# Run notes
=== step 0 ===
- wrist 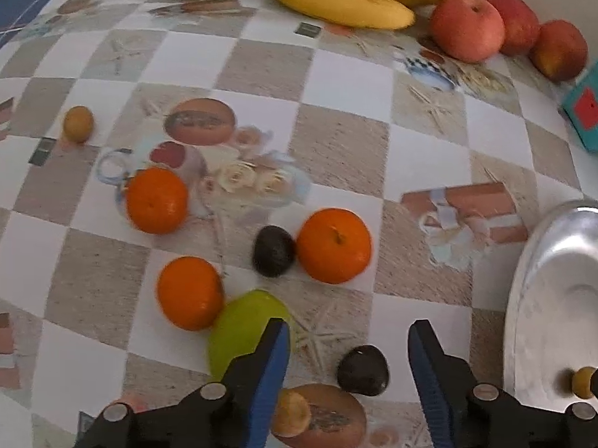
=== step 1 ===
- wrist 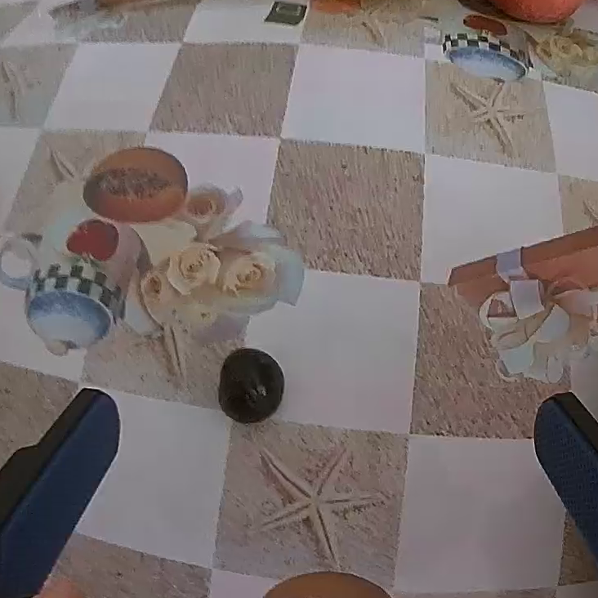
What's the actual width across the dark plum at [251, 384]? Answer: about 2.3 centimetres
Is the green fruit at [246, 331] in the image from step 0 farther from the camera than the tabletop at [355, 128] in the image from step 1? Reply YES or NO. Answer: NO
